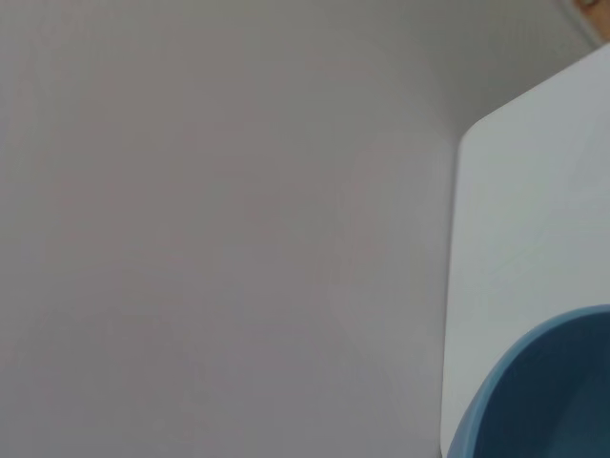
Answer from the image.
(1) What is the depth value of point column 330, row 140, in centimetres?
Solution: 51.3 cm.
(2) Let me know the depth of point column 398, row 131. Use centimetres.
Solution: 59.4 cm.
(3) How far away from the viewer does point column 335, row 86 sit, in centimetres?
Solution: 54.1 cm.
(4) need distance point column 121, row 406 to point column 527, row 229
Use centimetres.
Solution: 38.6 cm.
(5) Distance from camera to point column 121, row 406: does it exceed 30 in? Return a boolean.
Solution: False
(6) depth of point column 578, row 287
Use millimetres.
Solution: 456 mm.
